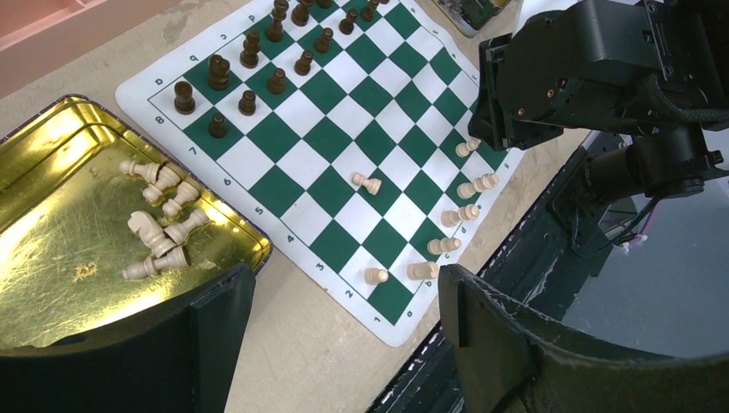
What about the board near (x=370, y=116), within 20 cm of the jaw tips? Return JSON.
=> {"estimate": false}
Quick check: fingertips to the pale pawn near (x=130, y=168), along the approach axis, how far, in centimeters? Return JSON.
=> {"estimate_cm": 13.0}
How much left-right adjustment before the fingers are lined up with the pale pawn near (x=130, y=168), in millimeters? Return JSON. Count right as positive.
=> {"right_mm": -175}
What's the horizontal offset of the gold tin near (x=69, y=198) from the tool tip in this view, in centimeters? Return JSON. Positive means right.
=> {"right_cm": -21.4}
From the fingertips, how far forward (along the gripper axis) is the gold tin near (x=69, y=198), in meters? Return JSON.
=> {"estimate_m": 0.107}
